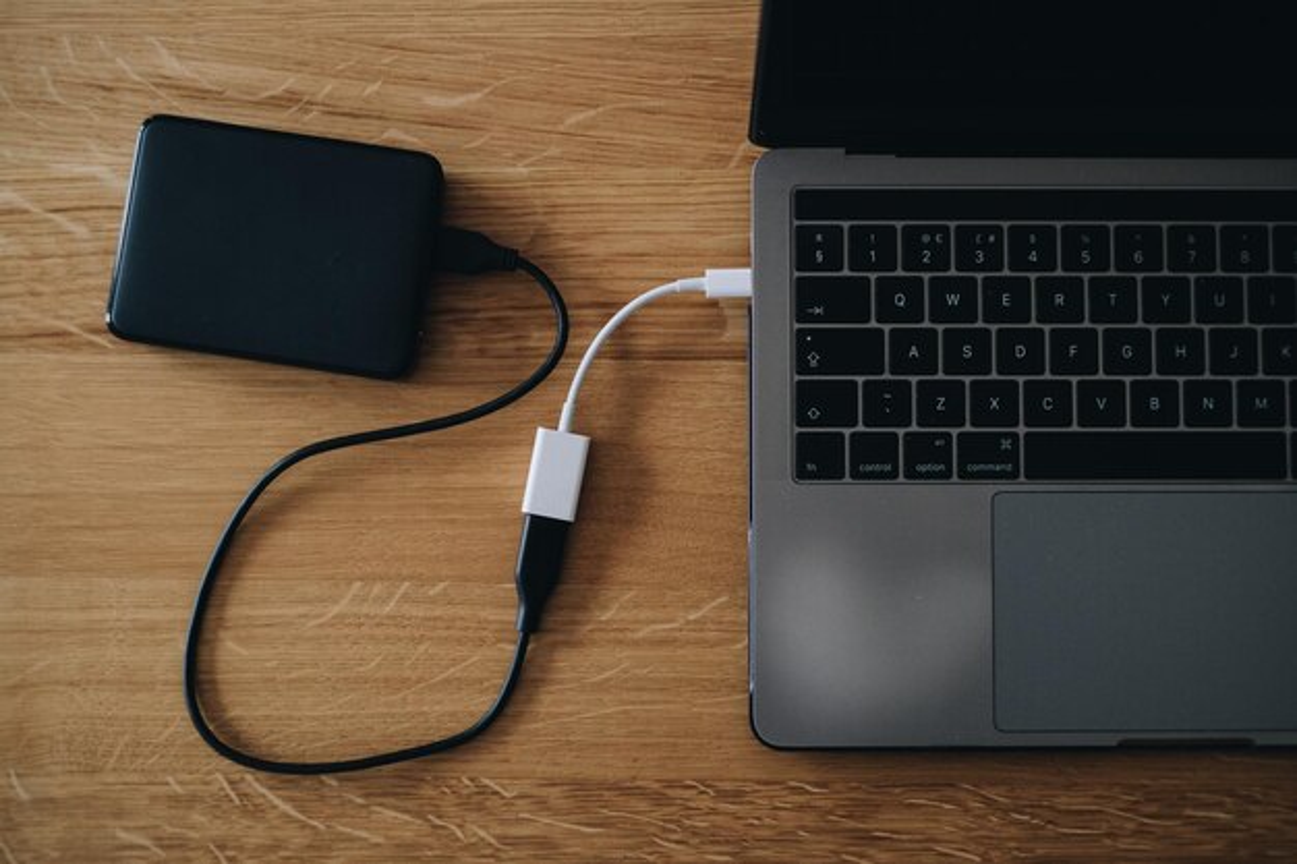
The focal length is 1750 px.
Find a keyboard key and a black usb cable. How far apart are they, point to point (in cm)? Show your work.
Keyboard key: at (1155, 456), depth ≈ 61.8 cm
Black usb cable: at (529, 552), depth ≈ 63.3 cm
Offset across the image ≈ 22.5 cm
Depth offset = 63.3 − 61.8 = 1.5 cm
Total distance = √(offset across the image² + depth offset²) = √(22.5² + 1.5²) = 22.5 cm
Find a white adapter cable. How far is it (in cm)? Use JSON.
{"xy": [570, 454], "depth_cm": 63.7}
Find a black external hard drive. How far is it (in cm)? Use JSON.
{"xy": [274, 245], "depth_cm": 63.3}
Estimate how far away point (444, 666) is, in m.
0.639
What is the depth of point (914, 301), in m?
0.622
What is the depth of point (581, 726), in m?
0.636
